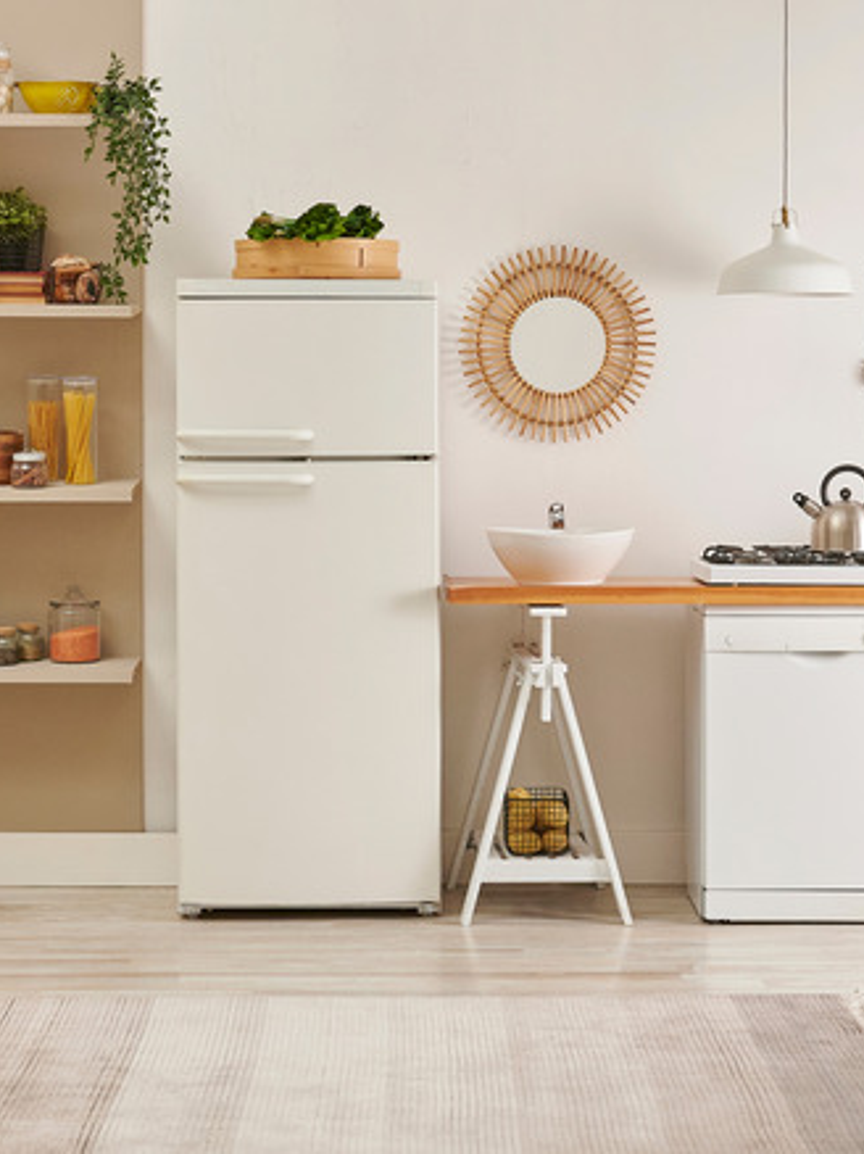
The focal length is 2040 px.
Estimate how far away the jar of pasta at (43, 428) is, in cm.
509.0
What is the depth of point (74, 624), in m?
5.13
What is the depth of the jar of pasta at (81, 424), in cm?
505.1
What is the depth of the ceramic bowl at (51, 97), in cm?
503.1
